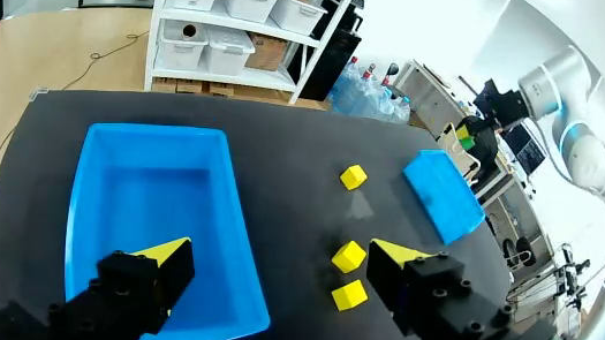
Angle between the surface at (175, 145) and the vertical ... 3°
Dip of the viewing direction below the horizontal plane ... 42°
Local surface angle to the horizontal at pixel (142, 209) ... 0°
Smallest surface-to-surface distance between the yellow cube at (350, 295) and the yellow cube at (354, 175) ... 7.1 inches
